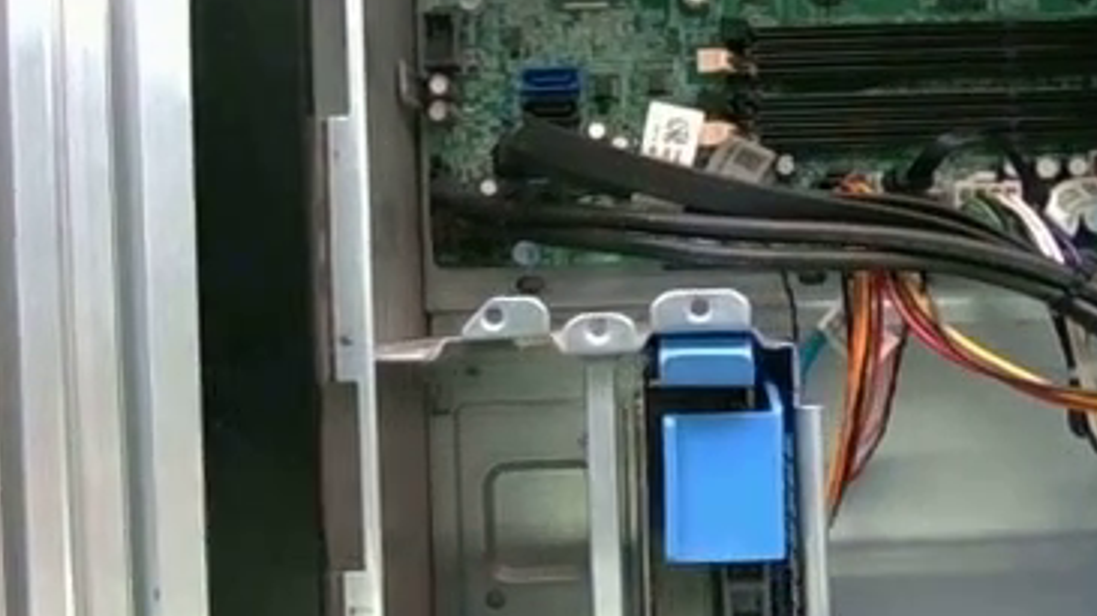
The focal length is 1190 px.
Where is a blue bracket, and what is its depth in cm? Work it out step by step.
Location: (728, 476)
Endpoints: (721, 334), (726, 562)
Size in the image = √((726 - 721)² + (562 - 334)²) = 228 px
True size ≈ 4.0 cm
Depth = focal length · true size / size in the image = 1190 · 4.0 / 228 = 20.9 cm
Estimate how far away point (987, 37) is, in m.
0.35
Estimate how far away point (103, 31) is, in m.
0.37
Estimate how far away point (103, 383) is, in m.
0.36
